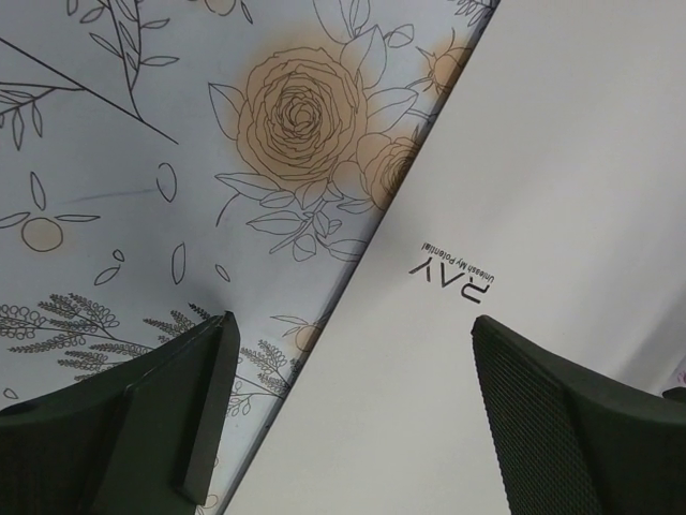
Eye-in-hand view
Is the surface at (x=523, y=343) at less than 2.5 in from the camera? No.
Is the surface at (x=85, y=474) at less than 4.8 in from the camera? Yes.
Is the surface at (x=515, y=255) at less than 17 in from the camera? Yes.
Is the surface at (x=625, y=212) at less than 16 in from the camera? Yes.
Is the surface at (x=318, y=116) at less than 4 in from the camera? No.
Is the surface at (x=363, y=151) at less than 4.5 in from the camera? No.
